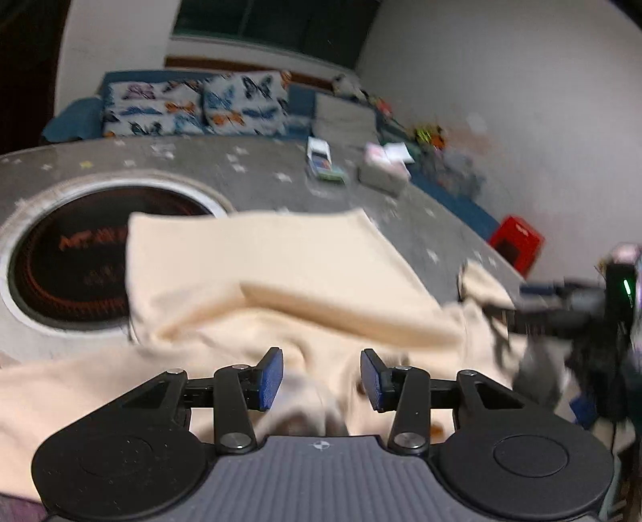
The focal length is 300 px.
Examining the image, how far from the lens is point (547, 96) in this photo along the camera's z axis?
1.335m

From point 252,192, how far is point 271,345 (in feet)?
0.828

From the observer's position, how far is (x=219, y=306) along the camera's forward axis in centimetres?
21.3

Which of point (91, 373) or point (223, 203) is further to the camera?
point (223, 203)

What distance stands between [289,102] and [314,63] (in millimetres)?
893

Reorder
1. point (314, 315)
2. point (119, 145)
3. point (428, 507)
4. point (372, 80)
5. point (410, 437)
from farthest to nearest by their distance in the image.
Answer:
point (372, 80), point (119, 145), point (314, 315), point (410, 437), point (428, 507)

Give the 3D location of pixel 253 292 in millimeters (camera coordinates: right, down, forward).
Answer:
(-54, 8, 229)

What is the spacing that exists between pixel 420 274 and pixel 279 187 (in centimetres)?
23.3

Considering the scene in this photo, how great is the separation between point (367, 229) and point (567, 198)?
196.1 cm

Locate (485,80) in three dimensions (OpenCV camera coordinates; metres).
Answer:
(1.280, -1.590, 1.685)

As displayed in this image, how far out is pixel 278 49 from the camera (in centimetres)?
207.1

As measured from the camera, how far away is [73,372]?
136 millimetres

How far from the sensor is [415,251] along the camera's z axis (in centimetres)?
39.5

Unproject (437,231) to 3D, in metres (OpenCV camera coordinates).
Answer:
(0.198, -0.087, 0.482)

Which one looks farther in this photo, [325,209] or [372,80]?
[372,80]

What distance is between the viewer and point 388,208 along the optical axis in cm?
48.2

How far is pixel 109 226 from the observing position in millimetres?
254

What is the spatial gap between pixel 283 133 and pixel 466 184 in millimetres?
1359

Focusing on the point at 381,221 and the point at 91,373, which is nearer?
the point at 91,373

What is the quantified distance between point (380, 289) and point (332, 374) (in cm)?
12.5

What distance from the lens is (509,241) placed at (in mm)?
1589

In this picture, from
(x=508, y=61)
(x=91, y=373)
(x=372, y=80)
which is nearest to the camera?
(x=91, y=373)

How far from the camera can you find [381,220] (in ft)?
1.428
